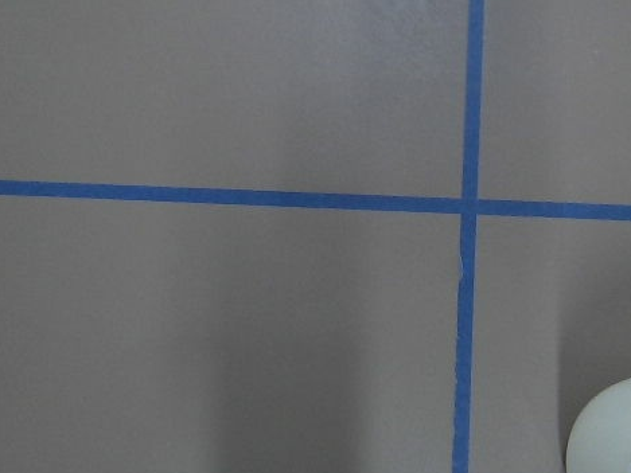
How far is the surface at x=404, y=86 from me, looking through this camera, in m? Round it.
0.40 m.
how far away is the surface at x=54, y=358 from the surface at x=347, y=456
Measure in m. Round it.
0.20 m.
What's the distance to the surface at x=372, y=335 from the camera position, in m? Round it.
0.39 m.
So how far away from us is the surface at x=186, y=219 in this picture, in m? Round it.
0.42 m.
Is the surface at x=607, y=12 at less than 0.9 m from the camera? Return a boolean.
True
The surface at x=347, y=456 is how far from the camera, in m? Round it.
0.39 m.
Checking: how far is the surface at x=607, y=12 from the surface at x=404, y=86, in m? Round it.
0.14 m.
